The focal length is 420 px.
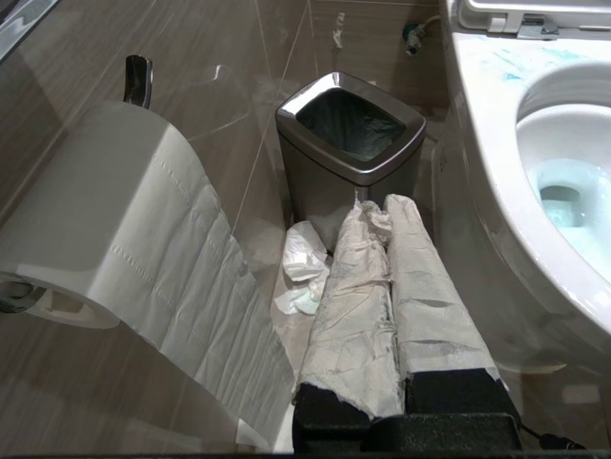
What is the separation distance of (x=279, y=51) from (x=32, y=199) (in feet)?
2.082

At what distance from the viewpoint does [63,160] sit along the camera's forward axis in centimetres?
20.4

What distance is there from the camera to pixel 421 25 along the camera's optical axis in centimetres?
93.0

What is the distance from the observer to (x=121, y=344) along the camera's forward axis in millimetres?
349

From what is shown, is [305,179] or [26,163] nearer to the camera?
[26,163]

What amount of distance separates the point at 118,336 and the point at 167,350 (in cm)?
12.2

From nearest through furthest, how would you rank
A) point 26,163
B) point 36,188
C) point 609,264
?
point 36,188, point 26,163, point 609,264

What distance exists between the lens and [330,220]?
77.5cm

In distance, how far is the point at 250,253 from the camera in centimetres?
67.2

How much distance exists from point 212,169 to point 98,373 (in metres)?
0.255

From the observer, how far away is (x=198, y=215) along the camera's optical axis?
0.253 m

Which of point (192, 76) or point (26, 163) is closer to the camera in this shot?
point (26, 163)

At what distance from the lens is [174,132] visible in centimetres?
22.3

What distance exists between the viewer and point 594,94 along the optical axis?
55.4cm

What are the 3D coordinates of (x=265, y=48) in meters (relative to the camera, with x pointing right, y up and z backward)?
(-0.063, 0.287, -0.670)

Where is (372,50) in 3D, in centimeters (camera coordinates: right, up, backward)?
(16.5, 43.8, -101.1)

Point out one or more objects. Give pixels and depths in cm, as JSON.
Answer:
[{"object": "bowl", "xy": [491, 165], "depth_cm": 43.9}, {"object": "paper roll", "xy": [104, 217], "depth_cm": 19.3}]

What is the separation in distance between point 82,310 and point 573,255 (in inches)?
15.44
